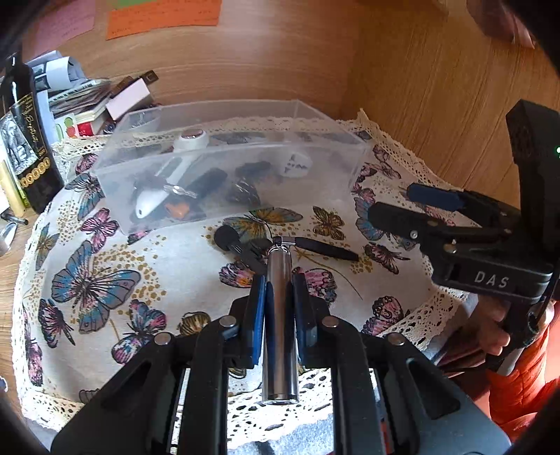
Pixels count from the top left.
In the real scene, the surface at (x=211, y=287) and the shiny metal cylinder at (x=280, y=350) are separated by 8.2 centimetres, point to point.
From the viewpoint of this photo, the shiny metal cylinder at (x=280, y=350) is 8.5 centimetres away.
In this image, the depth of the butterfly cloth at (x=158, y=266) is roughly 14.9 centimetres.
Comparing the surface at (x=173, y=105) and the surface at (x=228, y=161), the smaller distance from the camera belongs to the surface at (x=228, y=161).
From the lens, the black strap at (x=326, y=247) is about 19.1 centimetres away.
